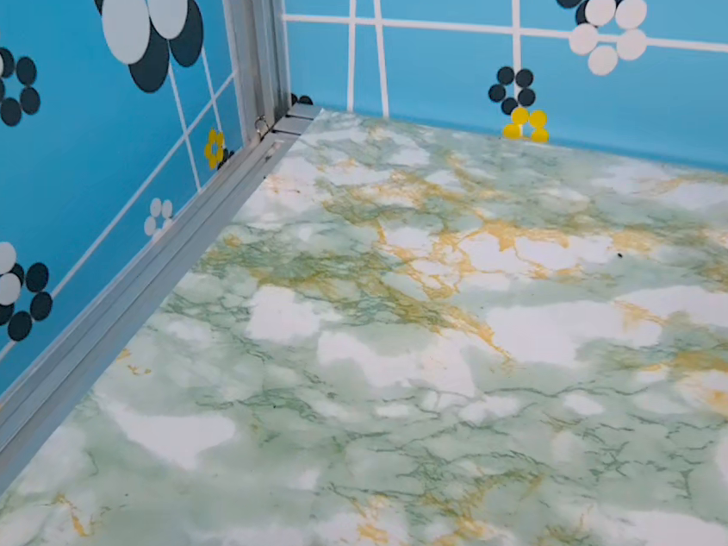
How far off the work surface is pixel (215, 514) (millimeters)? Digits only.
0
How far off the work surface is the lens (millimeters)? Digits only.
224
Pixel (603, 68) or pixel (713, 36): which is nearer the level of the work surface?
pixel (603, 68)
